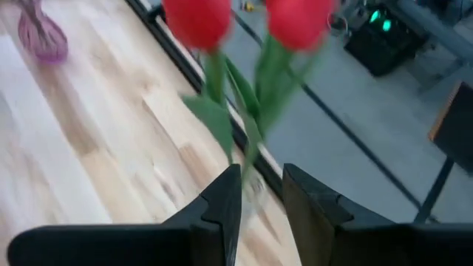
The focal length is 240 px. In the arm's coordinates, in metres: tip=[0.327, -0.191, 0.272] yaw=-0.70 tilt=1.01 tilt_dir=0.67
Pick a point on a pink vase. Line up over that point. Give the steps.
Pink vase: pixel (43, 38)
Spot straight below the gripper: (186, 259)
Error right in the picture: about -0.267 m
Error up in the picture: about 0.283 m
Picture right, in the arm's axes = (cos(yaw), sin(yaw)) = (cos(-0.70), sin(-0.70)) = (0.765, -0.644)
Picture up, in the arm's axes = (-sin(yaw), cos(yaw)) = (0.644, 0.765)
Move = error right * picture right + error up * picture up = -0.267 * (0.765, -0.644) + 0.283 * (0.644, 0.765) = (-0.022, 0.388) m
Goal = tip + move = (0.327, -0.191) + (-0.022, 0.388) = (0.305, 0.197) m
Length of the move = sqrt((-0.022)^2 + 0.388^2) = 0.389 m
Lined up already (within 0.02 m)? 0.389 >= 0.02, so no
